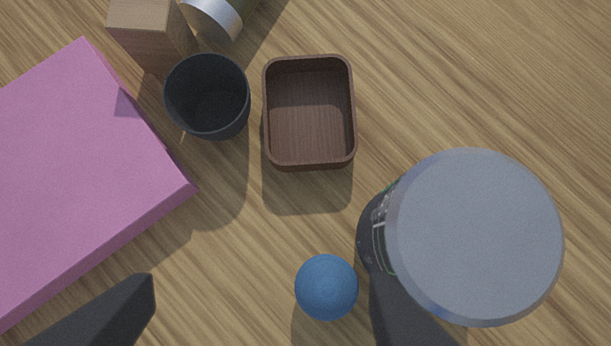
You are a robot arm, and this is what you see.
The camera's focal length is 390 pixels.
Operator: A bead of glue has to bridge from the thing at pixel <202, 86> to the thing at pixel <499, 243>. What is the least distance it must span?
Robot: 9 cm
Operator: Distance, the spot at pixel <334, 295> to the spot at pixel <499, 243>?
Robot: 10 cm
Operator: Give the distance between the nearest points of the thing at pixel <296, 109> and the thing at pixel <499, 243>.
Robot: 3 cm
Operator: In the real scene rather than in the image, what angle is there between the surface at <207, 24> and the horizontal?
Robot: 90 degrees
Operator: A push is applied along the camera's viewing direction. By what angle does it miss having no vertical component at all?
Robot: 79 degrees
